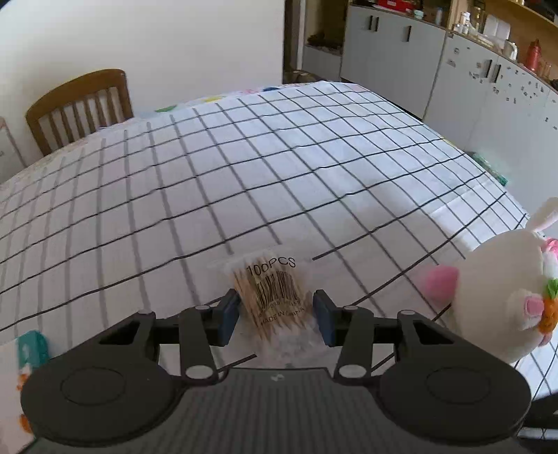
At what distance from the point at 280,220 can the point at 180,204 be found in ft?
0.316

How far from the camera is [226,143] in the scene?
1.008 feet

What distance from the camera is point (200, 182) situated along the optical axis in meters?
0.258

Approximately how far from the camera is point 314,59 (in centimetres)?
238.7

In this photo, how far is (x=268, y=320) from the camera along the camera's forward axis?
0.463 feet

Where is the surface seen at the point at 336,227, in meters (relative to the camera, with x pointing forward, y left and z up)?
(0.225, -0.052, 0.005)

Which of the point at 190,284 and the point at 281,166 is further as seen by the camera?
the point at 281,166

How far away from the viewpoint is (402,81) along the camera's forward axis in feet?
5.458

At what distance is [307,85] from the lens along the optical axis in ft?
1.473

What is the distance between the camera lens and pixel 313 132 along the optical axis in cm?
32.9

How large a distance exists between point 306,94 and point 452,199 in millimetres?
307

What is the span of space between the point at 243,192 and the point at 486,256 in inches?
8.57

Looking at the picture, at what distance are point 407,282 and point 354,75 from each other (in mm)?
2482

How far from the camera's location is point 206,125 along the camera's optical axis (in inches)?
13.21

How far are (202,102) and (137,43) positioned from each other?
27.95 inches

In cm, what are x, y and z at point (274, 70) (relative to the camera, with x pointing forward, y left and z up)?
(109.8, 1.0, 79.4)

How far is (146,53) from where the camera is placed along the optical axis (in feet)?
2.428

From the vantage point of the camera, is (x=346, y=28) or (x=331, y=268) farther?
(x=346, y=28)

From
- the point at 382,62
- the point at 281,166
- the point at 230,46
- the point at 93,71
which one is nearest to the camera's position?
the point at 281,166

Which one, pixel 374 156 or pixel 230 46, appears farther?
pixel 230 46

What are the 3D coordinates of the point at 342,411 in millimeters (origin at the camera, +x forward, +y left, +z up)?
(46, -14, -39)

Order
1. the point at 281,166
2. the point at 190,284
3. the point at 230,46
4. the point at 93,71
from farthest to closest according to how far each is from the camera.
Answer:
the point at 230,46, the point at 93,71, the point at 281,166, the point at 190,284

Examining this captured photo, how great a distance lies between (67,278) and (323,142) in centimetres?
32.3
